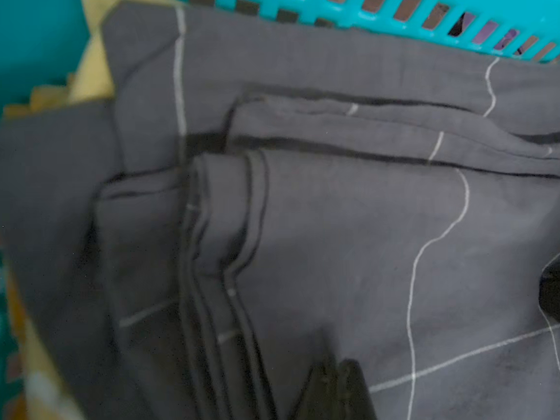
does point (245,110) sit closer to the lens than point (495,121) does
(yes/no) yes
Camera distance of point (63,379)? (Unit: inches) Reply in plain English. Roughly 3.0in from the viewpoint.
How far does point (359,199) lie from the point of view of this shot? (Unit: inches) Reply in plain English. Estimated at 3.4in.
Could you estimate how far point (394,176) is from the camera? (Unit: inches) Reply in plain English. It's about 3.5in away.
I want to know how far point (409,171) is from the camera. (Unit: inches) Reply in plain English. Roughly 3.6in.
